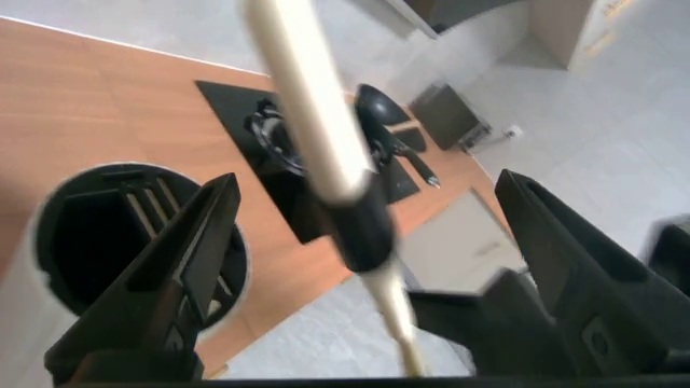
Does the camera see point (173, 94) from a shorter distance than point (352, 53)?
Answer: Yes
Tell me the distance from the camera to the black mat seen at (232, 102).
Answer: 28.6 inches
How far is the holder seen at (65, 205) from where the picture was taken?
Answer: 8.1 inches
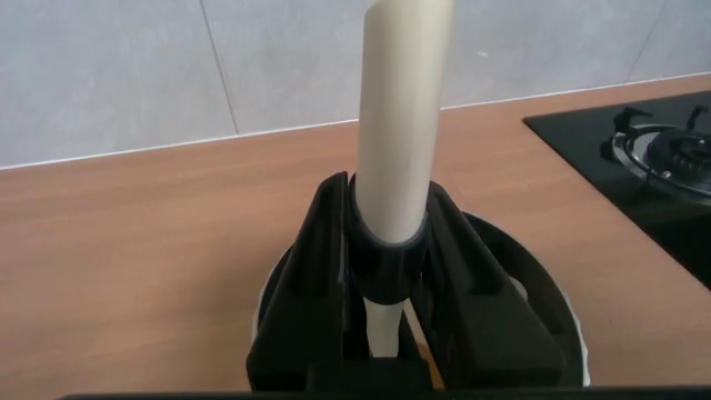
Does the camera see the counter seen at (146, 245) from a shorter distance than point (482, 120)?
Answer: Yes
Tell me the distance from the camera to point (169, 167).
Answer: 21.7 inches
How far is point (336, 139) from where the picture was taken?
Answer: 24.1 inches
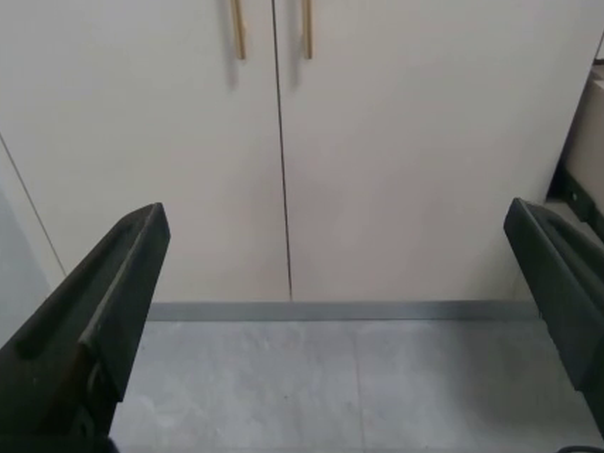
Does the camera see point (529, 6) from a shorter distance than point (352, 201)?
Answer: Yes
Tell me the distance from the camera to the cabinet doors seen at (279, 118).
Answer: 24.7 inches
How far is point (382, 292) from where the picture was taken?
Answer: 33.2 inches
